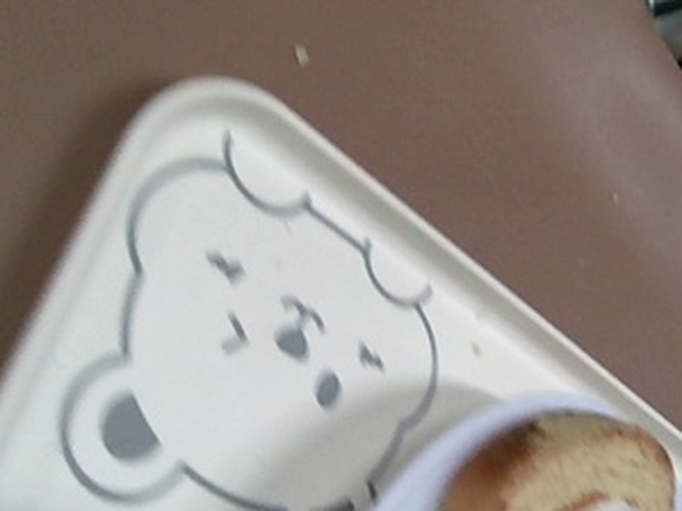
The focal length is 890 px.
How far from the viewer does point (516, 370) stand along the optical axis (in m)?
0.32

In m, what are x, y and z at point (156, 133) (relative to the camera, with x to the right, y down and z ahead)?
(-0.047, -0.031, 0.235)

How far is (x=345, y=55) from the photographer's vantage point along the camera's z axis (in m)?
0.29

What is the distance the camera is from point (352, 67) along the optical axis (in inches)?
11.32

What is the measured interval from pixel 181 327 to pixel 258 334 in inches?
0.95

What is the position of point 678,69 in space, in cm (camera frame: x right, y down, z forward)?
(16.9, -9.3, 43.0)

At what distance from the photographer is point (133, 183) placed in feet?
0.76

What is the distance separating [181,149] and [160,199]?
0.050 ft

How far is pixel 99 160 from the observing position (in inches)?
8.98

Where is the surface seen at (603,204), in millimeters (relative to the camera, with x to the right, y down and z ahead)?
(113, -22, 372)

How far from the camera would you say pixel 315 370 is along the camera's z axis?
0.858 feet

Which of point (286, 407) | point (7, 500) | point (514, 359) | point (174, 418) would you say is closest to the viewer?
point (7, 500)

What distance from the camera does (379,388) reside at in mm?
277

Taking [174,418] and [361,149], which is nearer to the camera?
[174,418]

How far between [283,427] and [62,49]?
11.4 cm

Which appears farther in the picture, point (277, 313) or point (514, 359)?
point (514, 359)

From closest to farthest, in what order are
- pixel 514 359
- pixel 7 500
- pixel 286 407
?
pixel 7 500, pixel 286 407, pixel 514 359

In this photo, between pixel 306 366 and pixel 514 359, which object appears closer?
pixel 306 366

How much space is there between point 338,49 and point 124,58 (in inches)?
2.92

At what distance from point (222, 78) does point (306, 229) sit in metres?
0.05

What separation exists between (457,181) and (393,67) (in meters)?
0.05

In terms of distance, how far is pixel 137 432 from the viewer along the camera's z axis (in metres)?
0.22

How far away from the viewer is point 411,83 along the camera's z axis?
0.30 meters
